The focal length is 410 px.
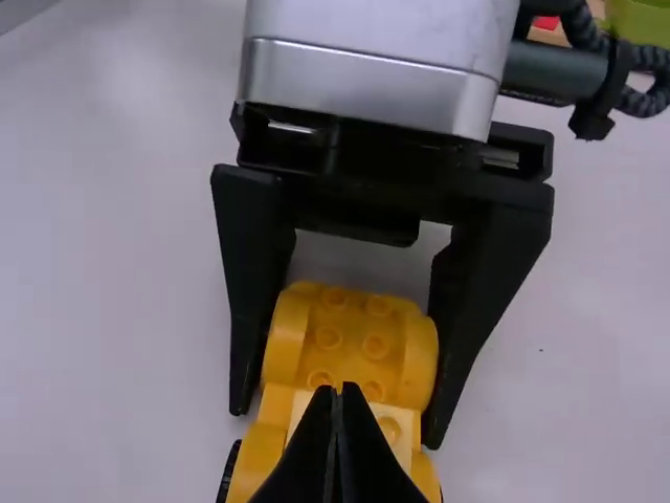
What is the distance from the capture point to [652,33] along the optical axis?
34.0 centimetres

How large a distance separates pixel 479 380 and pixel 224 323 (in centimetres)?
10.5

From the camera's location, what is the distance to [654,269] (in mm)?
217

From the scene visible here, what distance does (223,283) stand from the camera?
0.176m

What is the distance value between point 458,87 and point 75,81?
266 millimetres

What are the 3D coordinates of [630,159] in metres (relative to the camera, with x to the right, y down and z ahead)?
(0.202, -0.066, 0.279)

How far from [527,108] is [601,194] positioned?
0.090 m

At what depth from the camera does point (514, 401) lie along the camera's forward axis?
0.529 feet

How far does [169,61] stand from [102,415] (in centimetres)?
23.4

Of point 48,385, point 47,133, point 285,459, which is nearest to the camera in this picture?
point 285,459

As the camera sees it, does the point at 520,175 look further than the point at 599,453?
No

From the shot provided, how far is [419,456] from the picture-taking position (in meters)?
0.119

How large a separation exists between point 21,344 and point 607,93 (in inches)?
7.51

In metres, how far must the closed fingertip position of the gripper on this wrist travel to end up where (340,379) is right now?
0.040

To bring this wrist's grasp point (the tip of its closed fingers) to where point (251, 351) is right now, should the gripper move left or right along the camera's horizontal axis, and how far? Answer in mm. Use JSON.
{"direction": "left", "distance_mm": 28}

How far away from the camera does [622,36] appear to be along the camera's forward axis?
34.8 centimetres

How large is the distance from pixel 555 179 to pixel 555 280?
8.3 cm

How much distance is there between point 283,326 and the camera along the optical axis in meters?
0.133

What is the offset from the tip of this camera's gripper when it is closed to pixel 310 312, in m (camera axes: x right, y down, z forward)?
(-0.009, -0.016, 0.044)

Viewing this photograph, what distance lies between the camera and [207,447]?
136 millimetres

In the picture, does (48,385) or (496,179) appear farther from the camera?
(48,385)

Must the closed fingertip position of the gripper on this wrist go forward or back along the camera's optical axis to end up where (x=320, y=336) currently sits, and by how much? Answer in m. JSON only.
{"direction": "forward", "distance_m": 0.043}

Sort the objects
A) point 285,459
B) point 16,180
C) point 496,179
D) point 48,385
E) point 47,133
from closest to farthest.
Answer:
point 285,459
point 496,179
point 48,385
point 16,180
point 47,133

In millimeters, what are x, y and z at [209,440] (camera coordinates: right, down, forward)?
(-43, 62, 138)

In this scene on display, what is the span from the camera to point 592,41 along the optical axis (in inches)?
2.89

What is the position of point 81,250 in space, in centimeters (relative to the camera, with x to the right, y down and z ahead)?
(-11.0, -0.2, 17.6)

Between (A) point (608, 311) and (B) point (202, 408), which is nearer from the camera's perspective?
(B) point (202, 408)
